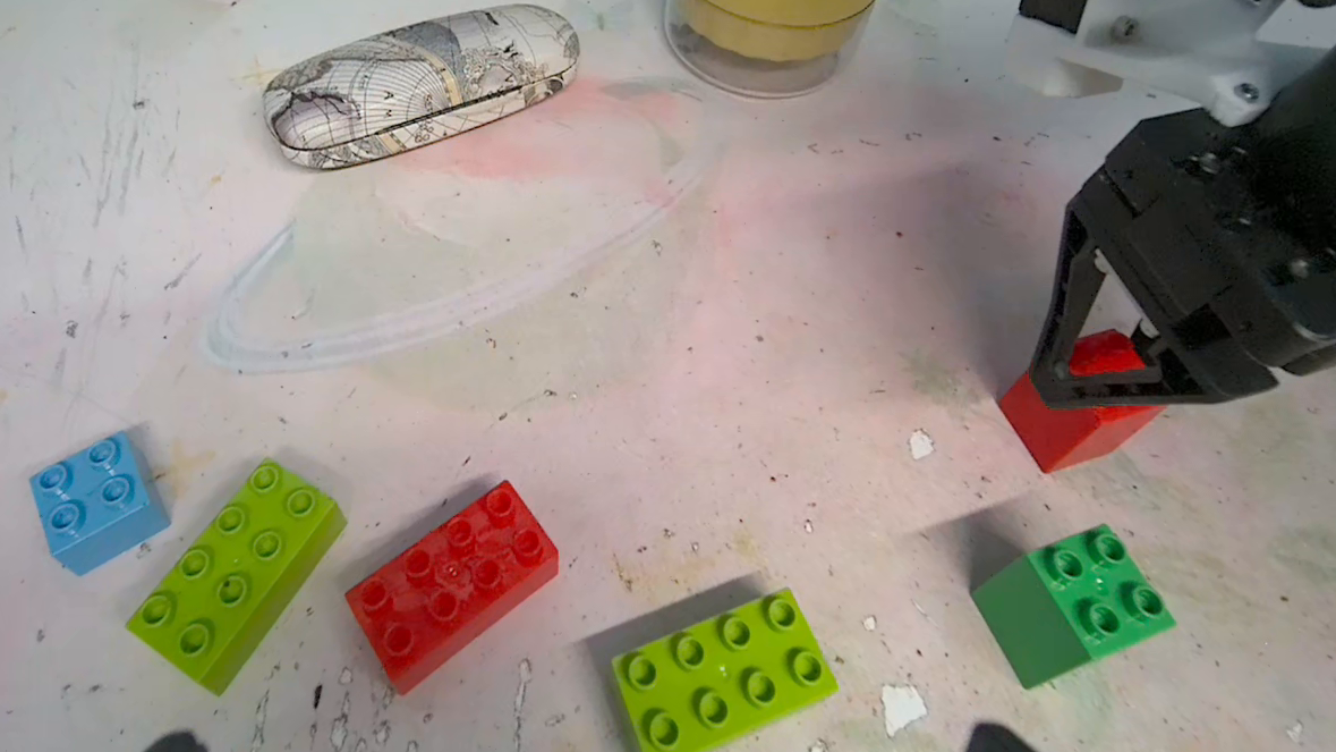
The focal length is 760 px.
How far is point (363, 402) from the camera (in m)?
0.305
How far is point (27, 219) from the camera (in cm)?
35.3
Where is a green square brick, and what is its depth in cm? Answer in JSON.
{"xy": [1073, 608], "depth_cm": 23.4}
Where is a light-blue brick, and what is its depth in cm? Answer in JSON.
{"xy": [96, 499], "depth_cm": 26.1}
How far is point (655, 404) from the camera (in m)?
0.308
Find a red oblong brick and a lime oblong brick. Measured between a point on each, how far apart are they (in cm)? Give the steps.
Red oblong brick: pixel (456, 584), depth ≈ 25.0 cm
Lime oblong brick: pixel (724, 676), depth ≈ 23.5 cm
Gap across the image ≈ 8.8 cm
Depth gap = 25.0 - 23.5 = 1.5 cm
Total distance = sqrt(gap across the image^2 + depth gap^2) = sqrt(8.8^2 + 1.5^2) = 8.9 cm
